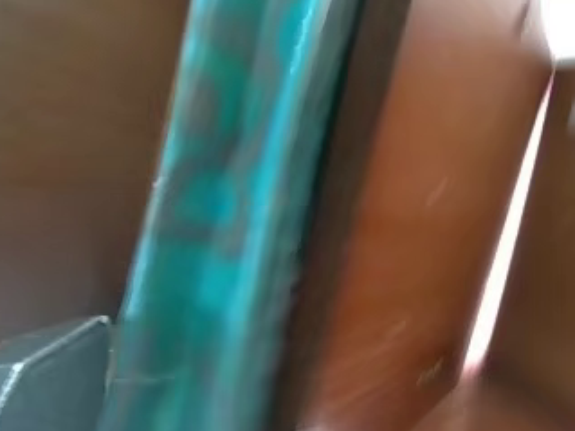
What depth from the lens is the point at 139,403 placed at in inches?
4.52

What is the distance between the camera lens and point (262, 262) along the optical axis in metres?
0.12

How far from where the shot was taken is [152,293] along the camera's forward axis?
0.11m

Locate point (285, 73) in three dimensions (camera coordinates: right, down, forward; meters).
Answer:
(0.000, -0.023, 0.121)

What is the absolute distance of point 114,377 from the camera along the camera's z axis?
0.10 metres

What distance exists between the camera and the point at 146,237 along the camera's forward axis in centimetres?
11.7

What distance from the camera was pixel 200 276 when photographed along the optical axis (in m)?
0.12

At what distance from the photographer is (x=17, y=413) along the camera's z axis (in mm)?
69

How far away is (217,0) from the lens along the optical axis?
0.12m

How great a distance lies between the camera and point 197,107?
0.386 feet
